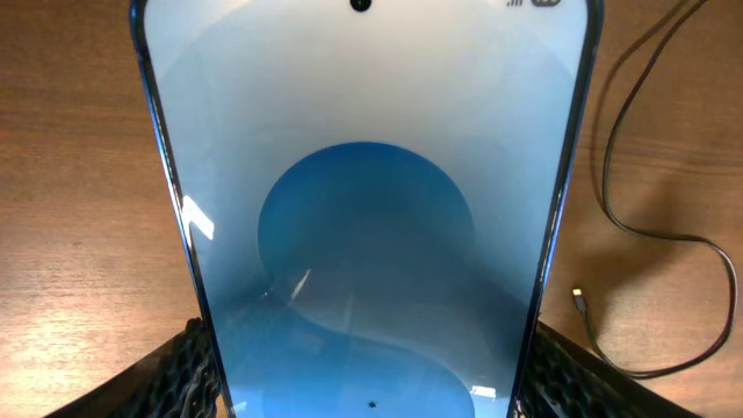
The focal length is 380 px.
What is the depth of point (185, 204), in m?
0.07
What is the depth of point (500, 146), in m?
0.07
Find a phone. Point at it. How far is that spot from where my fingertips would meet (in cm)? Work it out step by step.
Where the fingertips would meet: at (368, 343), depth ~ 9.5 cm
Phone: at (367, 120), depth ~ 6.8 cm
Ahead = object depth - fingertip depth = 6.8 - 9.5 = -2.7 cm
Right of the fingertips ~ 0.0 cm
Down from the fingertips ~ -5.0 cm
Straight-line distance = sqrt(ahead**2 + right**2 + down**2) = sqrt((-2.7)**2 + 0.0**2 + (-5.0)**2) = 5.7 cm
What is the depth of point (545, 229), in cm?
7.6
